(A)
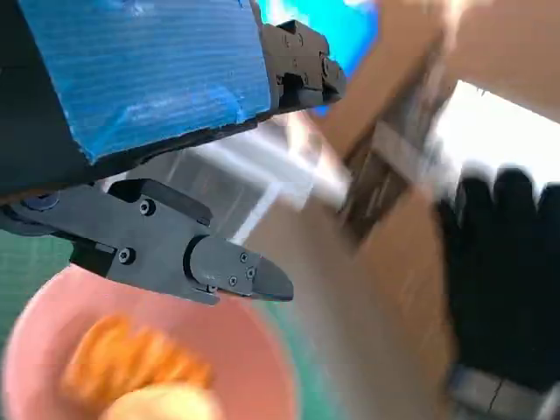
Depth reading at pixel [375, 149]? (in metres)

3.37 m

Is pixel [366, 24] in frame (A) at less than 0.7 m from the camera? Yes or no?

no

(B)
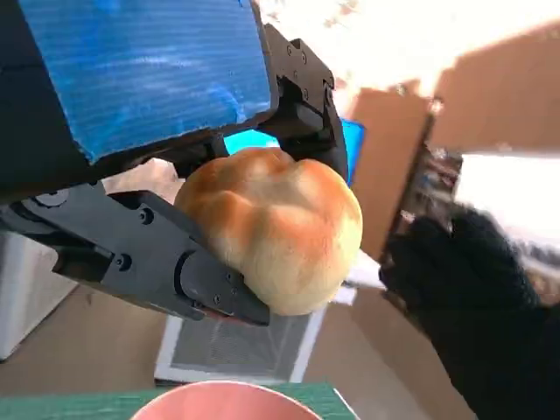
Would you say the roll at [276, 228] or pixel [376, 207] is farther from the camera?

pixel [376, 207]

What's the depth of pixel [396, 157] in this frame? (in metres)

3.56 m

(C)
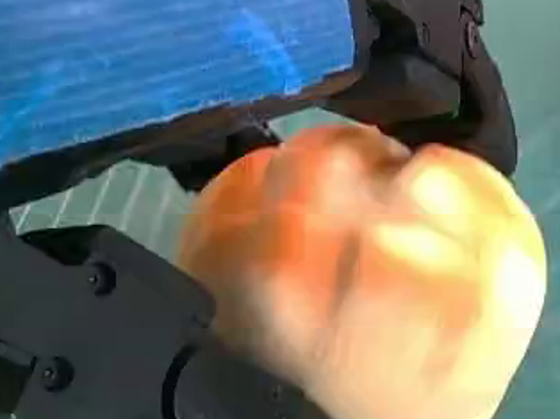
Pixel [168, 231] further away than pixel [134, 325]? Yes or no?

yes

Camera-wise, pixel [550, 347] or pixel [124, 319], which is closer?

pixel [124, 319]

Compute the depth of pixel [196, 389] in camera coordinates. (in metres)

0.09 m

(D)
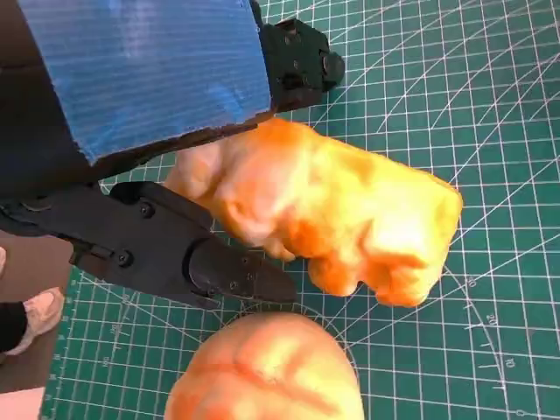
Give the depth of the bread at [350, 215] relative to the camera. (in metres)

0.10 m

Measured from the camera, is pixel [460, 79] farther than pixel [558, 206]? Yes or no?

yes

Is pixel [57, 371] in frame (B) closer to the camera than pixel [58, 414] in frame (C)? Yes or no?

no

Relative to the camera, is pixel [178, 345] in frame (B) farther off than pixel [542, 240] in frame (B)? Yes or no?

no

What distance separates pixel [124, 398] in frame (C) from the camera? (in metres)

0.08 m

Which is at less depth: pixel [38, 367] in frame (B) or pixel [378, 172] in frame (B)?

pixel [38, 367] in frame (B)

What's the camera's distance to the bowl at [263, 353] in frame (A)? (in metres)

0.30 m

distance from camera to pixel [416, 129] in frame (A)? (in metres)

3.17 m

